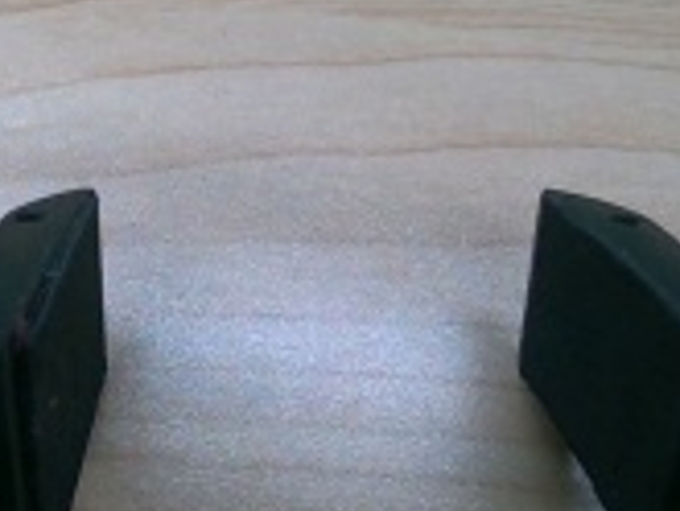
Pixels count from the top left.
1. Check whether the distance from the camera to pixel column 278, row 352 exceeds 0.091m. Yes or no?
yes
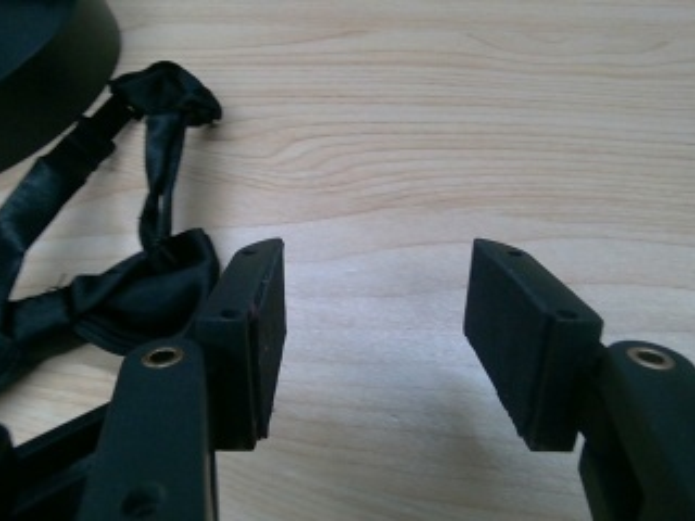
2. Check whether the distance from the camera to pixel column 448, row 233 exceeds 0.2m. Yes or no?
no
